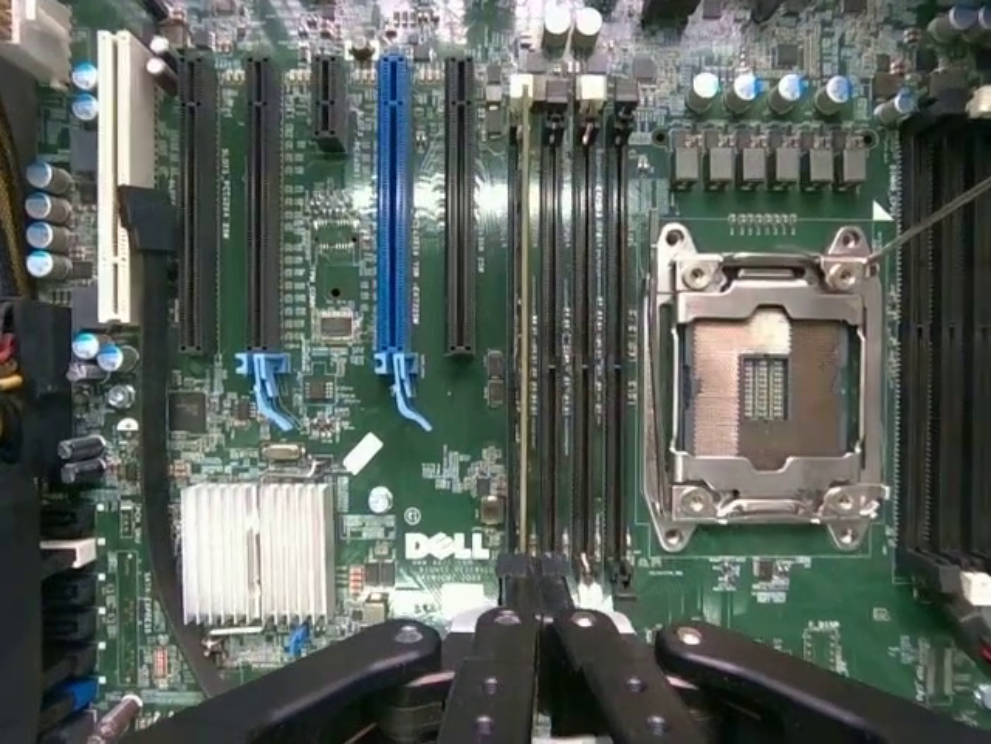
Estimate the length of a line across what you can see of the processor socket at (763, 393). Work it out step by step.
Real span ≈ 8.3 cm
Endpoints: (762, 255), (764, 523)
Apparent span = √((764 - 762)² + (523 - 255)²) = 268 px
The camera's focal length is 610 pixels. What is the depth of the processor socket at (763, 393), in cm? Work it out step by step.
Depth = focal length × real span / apparent span = 610 × 8.3 / 268 = 18.9 cm
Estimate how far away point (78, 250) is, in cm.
19.2
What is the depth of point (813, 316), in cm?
18.7
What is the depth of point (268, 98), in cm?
18.5
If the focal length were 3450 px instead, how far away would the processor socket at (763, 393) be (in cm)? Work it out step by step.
Depth = focal length × real span / apparent span = 3450 × 8.3 / 268 = 106.8 cm
